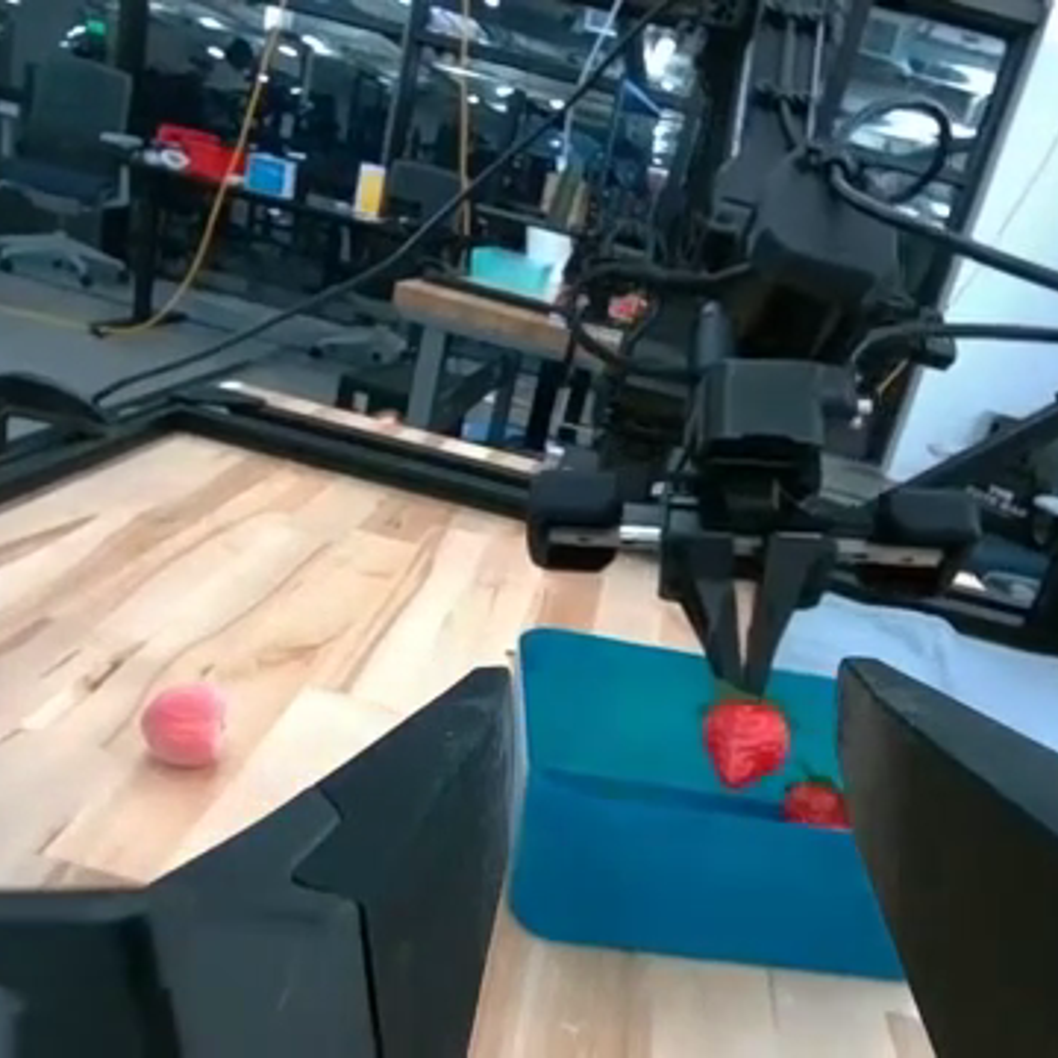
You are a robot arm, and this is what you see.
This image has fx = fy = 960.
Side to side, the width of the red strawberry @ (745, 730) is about 0.031 meters.
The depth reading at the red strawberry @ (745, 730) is 0.361 meters.
